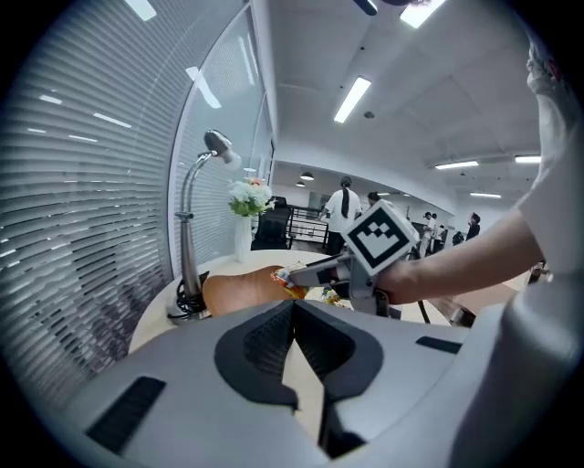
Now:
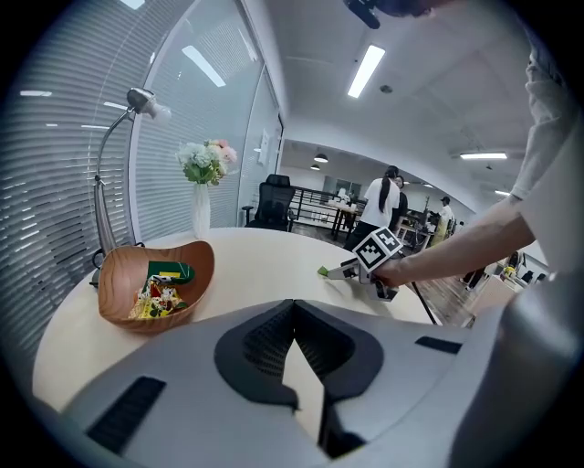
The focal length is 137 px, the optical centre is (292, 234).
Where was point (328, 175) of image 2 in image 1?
[313, 191]
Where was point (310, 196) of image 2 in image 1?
[304, 214]
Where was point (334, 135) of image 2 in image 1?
[321, 156]
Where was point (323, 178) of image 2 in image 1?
[308, 194]
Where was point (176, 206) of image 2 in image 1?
[201, 231]
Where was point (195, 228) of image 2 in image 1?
[239, 254]
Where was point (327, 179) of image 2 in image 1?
[312, 195]
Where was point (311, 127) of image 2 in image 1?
[300, 148]
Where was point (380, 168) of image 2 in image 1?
[363, 184]
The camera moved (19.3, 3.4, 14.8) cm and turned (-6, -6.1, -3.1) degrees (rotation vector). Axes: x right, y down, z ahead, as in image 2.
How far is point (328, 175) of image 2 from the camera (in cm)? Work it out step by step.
Match in image 1: (313, 191)
Lens distortion: small
Without the rotation = (313, 191) rotated by (6, 6.1, 3.1) degrees = (332, 175)
Shift in x = 332 - 328 = 4 px, too small to triangulate
Depth ≈ 380.9 cm
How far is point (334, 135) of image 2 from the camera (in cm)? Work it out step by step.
Match in image 1: (321, 156)
Lens distortion: too large to triangulate
Depth ≈ 276.4 cm
